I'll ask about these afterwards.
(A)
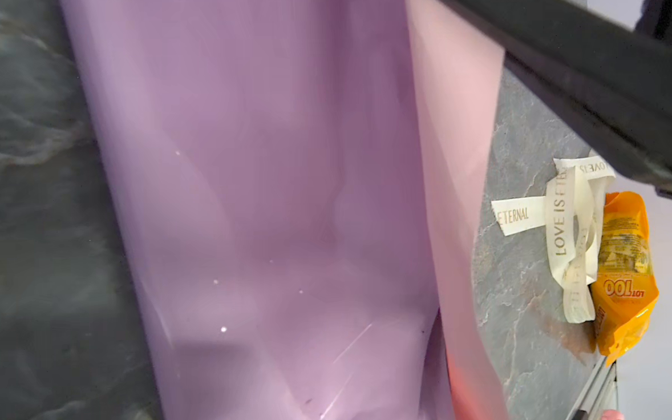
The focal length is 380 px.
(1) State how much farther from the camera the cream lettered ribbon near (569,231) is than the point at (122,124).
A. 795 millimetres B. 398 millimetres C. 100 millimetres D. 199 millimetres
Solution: D
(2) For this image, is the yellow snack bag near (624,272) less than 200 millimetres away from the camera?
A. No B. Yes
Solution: A
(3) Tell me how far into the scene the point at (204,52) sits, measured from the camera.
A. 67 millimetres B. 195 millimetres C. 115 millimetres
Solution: C
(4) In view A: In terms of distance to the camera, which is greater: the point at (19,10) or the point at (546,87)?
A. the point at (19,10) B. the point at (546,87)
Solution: A
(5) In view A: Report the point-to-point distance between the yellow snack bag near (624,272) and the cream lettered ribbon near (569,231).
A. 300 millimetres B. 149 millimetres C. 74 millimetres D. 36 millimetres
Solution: B
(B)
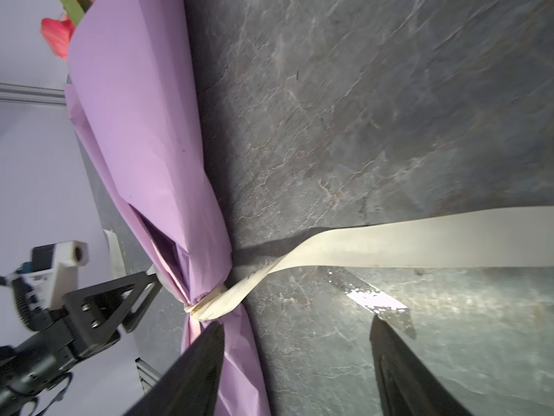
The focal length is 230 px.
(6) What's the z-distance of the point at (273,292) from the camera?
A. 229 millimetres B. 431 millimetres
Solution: A
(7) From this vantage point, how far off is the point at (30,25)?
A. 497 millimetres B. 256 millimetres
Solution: A
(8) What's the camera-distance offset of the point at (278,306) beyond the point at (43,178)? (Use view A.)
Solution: 23 millimetres
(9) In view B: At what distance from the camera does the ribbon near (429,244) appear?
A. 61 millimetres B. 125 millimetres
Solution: B
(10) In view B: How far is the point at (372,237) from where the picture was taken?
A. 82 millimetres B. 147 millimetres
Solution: B
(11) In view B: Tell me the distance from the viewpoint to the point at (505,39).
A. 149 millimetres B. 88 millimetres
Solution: B
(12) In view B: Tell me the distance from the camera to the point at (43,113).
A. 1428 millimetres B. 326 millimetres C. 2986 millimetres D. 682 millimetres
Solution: D
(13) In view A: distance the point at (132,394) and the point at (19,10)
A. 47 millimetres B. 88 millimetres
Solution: B
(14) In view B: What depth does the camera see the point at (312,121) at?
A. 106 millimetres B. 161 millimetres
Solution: B
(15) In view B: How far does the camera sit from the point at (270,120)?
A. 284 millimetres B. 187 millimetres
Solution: B
